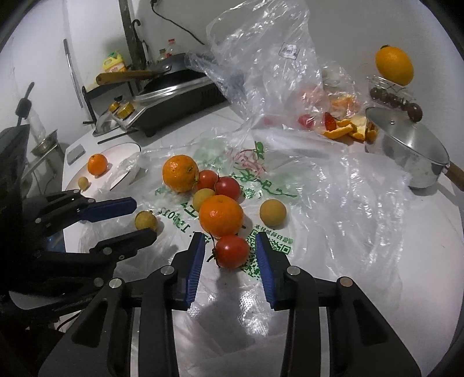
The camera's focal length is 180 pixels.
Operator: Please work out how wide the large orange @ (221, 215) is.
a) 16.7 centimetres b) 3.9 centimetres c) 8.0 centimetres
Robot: b
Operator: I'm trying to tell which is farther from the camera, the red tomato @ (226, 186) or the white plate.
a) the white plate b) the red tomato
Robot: a
